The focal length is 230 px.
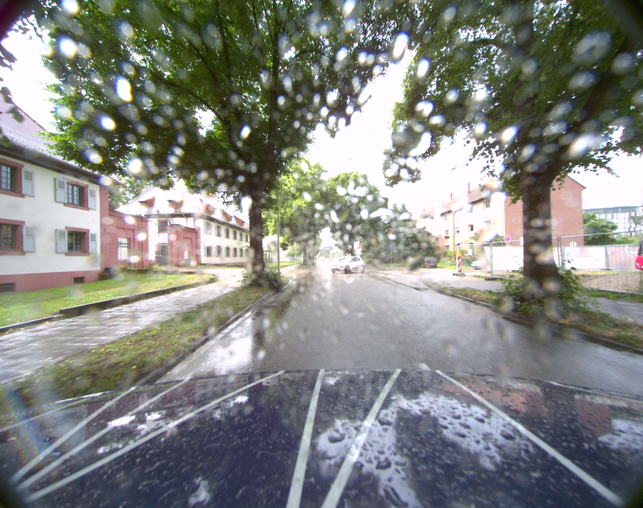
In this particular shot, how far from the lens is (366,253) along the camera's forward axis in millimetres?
67116

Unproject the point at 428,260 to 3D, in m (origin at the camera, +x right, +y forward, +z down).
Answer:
(12.85, 27.38, 0.44)

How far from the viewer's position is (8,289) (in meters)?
11.0

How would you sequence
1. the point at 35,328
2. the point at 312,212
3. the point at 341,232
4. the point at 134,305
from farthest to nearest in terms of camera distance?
the point at 341,232
the point at 312,212
the point at 134,305
the point at 35,328

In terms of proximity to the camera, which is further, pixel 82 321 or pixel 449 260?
pixel 449 260

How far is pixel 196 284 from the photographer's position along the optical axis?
11536mm

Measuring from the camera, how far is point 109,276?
15366 mm

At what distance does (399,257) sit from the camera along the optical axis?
117 feet

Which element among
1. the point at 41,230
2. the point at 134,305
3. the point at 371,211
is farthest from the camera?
the point at 371,211

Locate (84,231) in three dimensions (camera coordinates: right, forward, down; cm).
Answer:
(-1528, 1451, -159)

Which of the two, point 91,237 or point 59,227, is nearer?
point 59,227

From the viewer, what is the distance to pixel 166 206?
2823 centimetres

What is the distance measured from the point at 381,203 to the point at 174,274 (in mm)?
35837

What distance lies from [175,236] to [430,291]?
2473cm

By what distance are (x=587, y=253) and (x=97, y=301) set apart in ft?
99.6

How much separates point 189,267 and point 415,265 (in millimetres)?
27764

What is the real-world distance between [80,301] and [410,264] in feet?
105

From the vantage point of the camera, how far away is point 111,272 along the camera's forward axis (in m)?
15.7

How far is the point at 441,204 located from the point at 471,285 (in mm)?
44898

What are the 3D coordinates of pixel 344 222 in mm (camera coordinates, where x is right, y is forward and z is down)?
(4148, 42743, -6473)

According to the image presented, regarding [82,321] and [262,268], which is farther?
[262,268]

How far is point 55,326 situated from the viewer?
208 inches

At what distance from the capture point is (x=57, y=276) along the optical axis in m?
12.9
